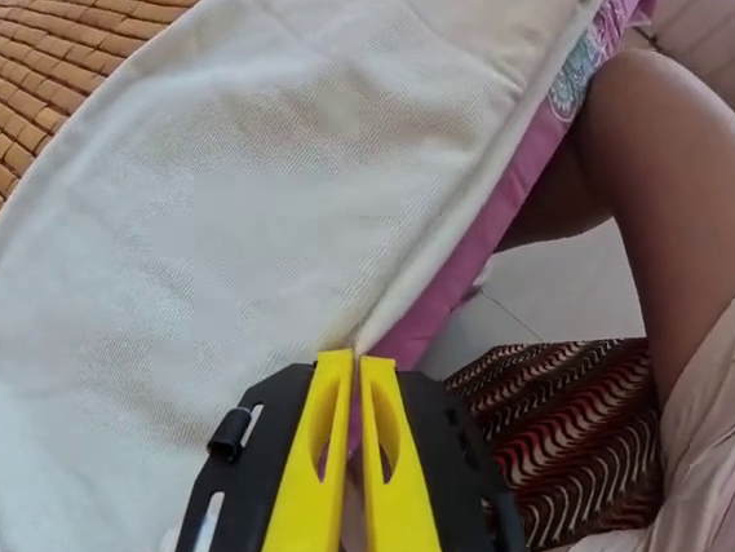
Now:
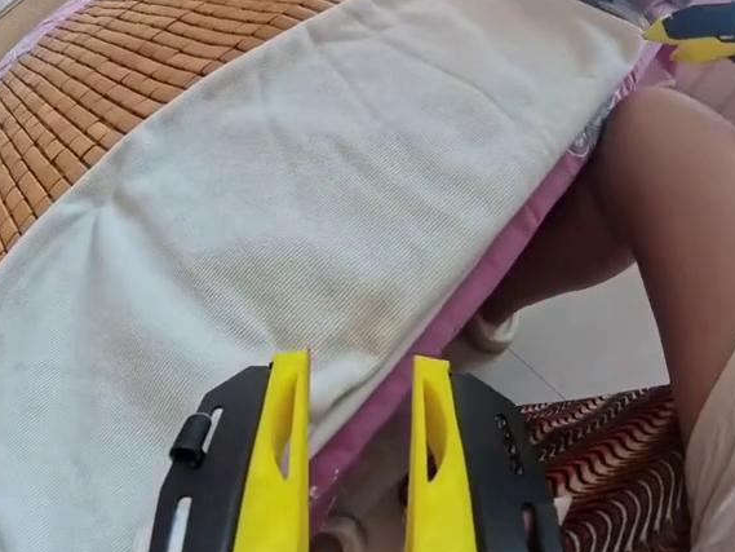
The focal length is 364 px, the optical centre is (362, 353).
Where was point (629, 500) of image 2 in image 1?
[610, 456]
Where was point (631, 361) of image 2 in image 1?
[605, 308]
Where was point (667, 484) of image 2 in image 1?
[642, 439]
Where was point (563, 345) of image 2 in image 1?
[535, 285]
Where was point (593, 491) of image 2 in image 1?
[577, 447]
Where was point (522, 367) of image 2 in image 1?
[497, 308]
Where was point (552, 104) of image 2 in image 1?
[540, 58]
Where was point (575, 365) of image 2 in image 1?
[547, 304]
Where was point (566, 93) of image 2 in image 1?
[554, 46]
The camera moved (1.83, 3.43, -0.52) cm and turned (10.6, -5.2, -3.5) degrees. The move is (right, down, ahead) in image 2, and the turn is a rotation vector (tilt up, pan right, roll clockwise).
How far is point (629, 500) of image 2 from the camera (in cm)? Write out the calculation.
Same point in image 1: (610, 456)
Lens distortion: too large to triangulate
Estimated depth ≈ 24.6 cm
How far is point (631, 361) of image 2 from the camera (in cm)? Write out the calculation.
Same point in image 1: (605, 308)
Lens distortion: too large to triangulate
Estimated depth ≈ 87.7 cm
